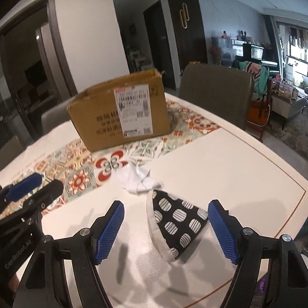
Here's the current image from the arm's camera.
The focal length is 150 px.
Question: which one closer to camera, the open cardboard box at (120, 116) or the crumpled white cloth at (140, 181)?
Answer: crumpled white cloth

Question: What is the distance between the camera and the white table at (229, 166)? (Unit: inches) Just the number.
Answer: 9.9

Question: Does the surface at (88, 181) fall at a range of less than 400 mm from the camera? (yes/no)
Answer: yes

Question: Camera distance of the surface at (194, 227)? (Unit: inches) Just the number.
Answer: 6.2

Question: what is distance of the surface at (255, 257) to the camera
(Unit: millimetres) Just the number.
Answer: 44

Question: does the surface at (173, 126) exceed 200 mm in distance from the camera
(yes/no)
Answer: yes

